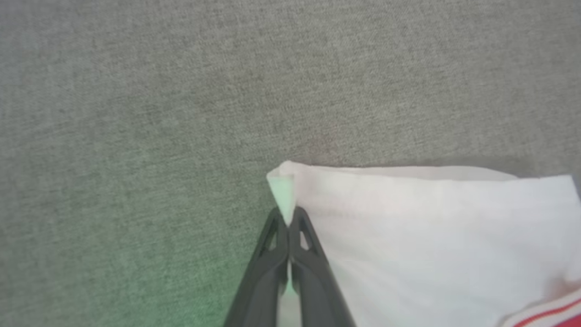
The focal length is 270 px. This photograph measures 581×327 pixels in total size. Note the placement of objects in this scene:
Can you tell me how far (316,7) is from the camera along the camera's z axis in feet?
0.427

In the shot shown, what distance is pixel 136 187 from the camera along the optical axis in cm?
11.4

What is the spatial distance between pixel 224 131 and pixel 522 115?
0.150m

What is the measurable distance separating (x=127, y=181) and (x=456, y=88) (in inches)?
6.21

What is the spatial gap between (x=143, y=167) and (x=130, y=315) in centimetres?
6.2

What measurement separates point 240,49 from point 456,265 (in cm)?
13.0

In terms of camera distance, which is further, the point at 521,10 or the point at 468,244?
the point at 521,10

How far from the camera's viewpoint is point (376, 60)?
0.426ft

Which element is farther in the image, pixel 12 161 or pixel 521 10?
pixel 521 10

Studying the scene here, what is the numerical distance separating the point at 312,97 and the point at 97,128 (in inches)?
3.69

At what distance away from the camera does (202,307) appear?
11.3cm

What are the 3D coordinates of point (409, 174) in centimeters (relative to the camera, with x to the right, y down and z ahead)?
(5.5, 0.5, 12.5)

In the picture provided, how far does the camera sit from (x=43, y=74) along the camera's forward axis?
115 millimetres

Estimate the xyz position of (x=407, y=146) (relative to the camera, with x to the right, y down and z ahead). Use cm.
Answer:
(5.5, -0.8, 12.7)

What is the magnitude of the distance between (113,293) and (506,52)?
0.722ft

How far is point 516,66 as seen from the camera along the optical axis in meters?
0.139

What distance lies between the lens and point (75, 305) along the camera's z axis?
10.9 centimetres

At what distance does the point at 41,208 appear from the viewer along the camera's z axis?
0.110m

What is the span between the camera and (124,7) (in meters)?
0.122

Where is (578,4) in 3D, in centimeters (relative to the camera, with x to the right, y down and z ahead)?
(17.1, -9.5, 15.1)
